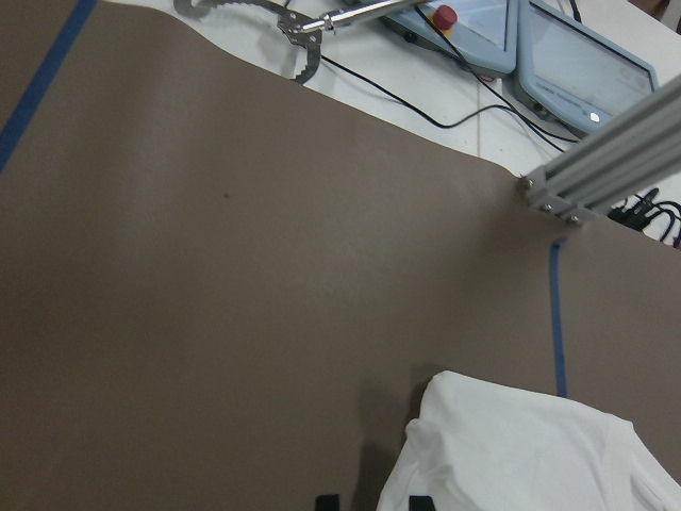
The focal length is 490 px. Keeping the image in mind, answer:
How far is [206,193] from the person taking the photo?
0.990ft

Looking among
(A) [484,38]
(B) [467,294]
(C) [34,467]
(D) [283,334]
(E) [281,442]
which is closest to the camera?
(C) [34,467]

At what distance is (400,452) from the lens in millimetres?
285

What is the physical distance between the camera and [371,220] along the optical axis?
34.6cm

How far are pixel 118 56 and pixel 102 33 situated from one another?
20 mm

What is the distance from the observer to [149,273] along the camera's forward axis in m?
0.268

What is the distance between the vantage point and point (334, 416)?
0.277 meters

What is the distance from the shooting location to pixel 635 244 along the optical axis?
46.1 centimetres

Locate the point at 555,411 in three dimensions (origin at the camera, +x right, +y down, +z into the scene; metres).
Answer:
(0.149, 0.106, 0.344)

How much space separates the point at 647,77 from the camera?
0.797 m

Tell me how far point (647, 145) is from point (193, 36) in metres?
0.327

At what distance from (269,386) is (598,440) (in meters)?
0.241

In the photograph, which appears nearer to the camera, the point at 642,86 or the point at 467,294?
the point at 467,294

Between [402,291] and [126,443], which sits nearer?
[126,443]

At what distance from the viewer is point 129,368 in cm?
24.5

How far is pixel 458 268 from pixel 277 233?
0.137 m

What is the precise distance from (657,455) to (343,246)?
284 millimetres

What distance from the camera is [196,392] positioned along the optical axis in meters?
0.253

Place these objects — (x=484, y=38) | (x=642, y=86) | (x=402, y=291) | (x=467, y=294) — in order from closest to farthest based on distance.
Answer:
(x=402, y=291) < (x=467, y=294) < (x=484, y=38) < (x=642, y=86)

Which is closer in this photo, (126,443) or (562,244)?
(126,443)

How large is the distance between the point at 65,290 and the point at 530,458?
292 mm

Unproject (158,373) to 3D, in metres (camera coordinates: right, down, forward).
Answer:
(-0.092, 0.058, 0.250)

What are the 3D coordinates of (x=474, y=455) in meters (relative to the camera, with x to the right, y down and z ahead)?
(0.080, 0.118, 0.297)
